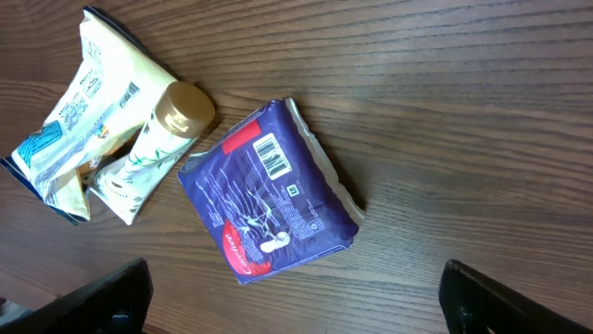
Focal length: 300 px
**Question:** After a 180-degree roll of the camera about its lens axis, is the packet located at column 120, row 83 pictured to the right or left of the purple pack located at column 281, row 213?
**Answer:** right

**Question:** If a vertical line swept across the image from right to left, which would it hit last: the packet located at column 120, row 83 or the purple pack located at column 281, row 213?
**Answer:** the packet

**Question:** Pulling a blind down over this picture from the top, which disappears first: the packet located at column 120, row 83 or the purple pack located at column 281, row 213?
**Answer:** the packet

